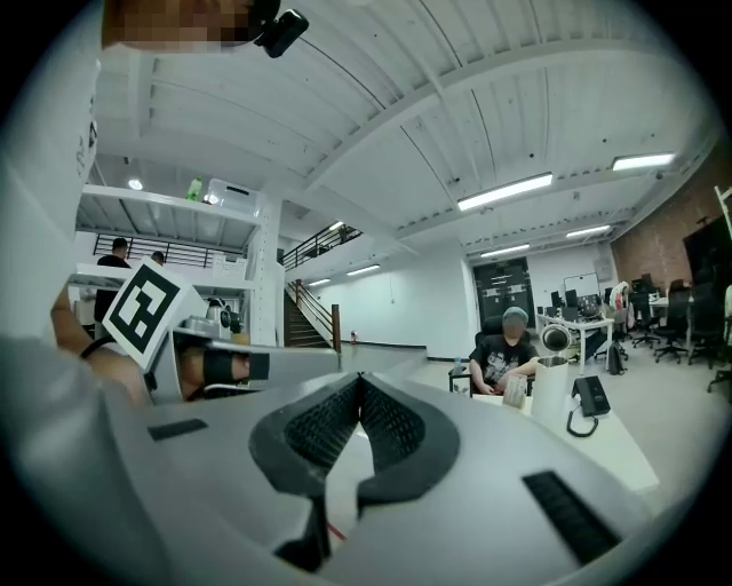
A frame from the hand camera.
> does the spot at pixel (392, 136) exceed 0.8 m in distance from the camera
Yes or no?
Yes.
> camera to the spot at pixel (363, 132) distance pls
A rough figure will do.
~1.2 m.
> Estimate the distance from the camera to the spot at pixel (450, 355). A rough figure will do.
~3.6 m.
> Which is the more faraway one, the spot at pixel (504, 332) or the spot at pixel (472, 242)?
The spot at pixel (472, 242).
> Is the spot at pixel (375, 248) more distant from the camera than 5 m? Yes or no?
No.
